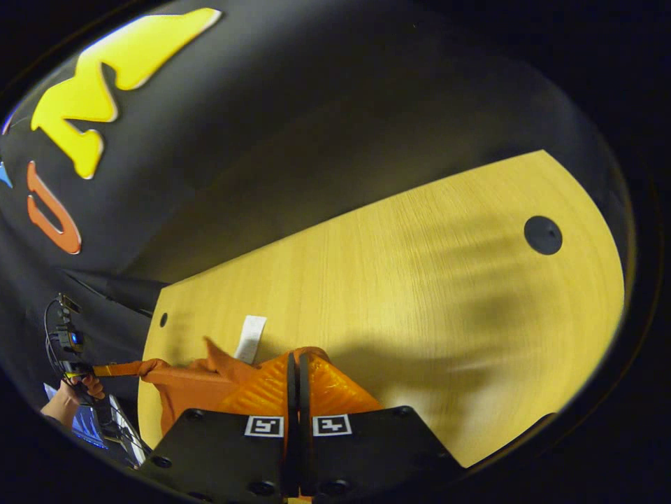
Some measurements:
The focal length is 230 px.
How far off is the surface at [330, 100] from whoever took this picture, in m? 0.168 meters
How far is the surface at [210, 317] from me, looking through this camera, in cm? 45.1 centimeters
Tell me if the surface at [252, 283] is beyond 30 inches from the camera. no
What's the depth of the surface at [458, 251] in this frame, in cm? 28.3 centimeters
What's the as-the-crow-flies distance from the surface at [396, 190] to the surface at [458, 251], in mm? 148 millimeters
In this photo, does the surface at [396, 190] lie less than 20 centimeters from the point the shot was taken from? no
